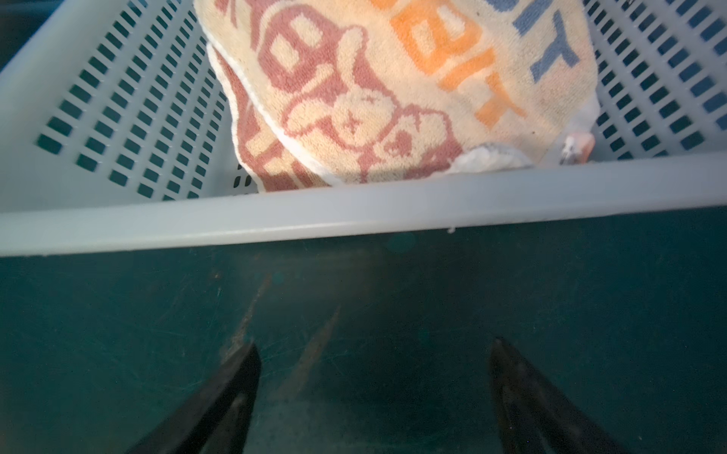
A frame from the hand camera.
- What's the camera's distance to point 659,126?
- 141 mm.
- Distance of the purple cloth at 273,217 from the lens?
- No purple cloth in view, so I can't say.
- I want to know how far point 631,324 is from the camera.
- 137 mm.
